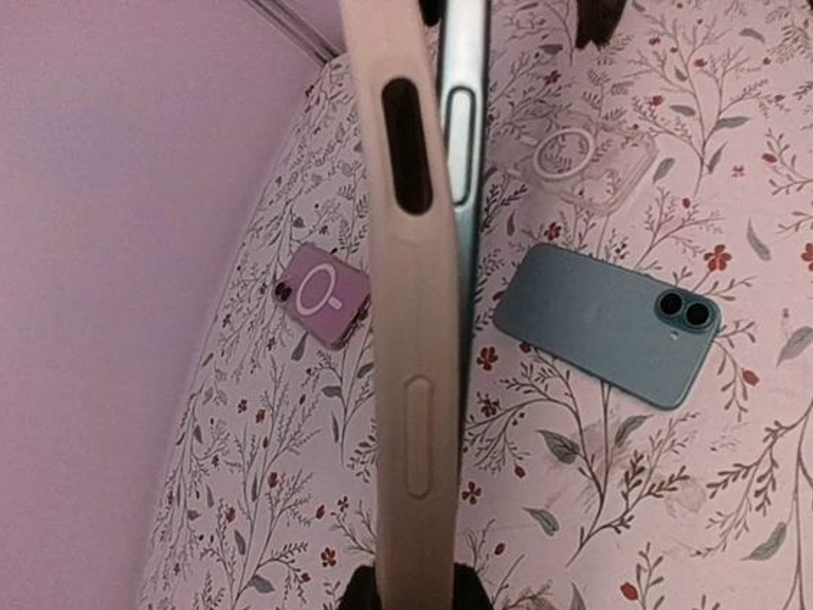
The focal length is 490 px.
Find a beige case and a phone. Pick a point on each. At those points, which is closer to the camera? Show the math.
Beige case: at (412, 248), depth ≈ 6.6 cm
Phone: at (626, 327), depth ≈ 27.7 cm
Compare the depths: 6.6 < 27.7
Answer: beige case
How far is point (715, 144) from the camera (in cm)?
28.1
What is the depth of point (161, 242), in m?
0.591
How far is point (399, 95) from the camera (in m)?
0.064
